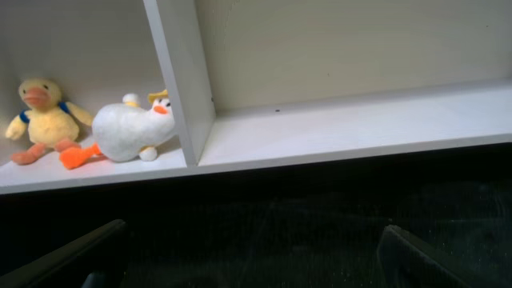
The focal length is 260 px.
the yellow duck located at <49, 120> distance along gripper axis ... 11.3 inches
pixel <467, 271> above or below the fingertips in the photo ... Below
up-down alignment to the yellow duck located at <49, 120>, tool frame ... Down by 3.1 inches
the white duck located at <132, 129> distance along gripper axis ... 8.9 inches
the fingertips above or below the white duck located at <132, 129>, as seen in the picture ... Below
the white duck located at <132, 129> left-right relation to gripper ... Left
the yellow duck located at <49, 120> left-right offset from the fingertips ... Left by 12.5 inches
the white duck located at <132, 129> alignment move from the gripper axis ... Left by 6.3 inches; down by 2.5 inches
